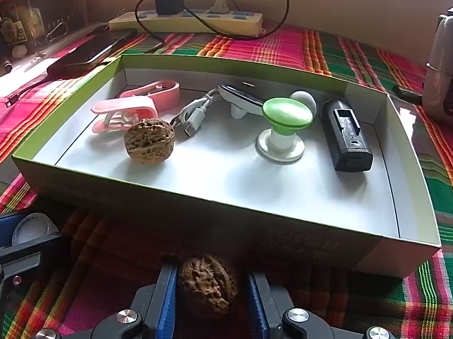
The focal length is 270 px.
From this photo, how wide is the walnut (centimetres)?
2.2

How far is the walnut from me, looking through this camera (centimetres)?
10.0

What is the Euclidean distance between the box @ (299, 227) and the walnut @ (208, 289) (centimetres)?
4.4

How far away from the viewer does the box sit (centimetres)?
10.7

